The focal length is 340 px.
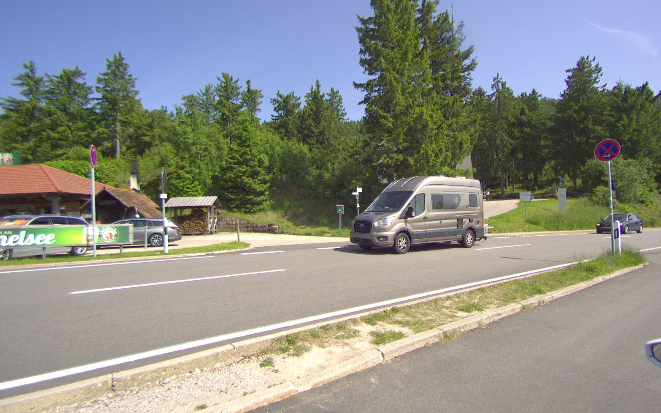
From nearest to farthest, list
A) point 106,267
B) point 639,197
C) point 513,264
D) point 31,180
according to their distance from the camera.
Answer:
point 106,267 < point 513,264 < point 31,180 < point 639,197

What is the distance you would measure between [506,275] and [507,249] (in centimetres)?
509

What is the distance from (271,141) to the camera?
33.2 meters

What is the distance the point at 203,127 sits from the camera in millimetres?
31822

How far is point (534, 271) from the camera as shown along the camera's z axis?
7270 mm

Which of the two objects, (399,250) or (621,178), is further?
(621,178)

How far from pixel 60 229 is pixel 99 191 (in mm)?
18843

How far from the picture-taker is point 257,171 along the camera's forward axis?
101ft

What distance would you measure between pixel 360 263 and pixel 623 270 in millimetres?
6219

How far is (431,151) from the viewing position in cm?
2360

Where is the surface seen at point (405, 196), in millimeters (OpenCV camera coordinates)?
(2984, -488, 14020)

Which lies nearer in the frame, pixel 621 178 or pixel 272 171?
pixel 272 171

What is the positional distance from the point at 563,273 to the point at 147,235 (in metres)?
17.0

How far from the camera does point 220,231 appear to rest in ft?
87.1

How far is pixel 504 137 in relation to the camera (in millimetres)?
62207

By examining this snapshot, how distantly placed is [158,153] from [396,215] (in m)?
34.8

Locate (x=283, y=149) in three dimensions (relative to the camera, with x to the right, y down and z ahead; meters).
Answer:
(-4.87, -5.68, 33.54)

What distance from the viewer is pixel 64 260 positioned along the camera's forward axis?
8.65m

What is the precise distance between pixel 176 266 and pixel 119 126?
60.0m

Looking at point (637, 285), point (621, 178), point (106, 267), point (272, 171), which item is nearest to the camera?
point (637, 285)

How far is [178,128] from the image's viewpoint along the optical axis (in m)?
30.7

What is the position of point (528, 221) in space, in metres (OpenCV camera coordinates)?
(16.53, 1.05, 28.59)
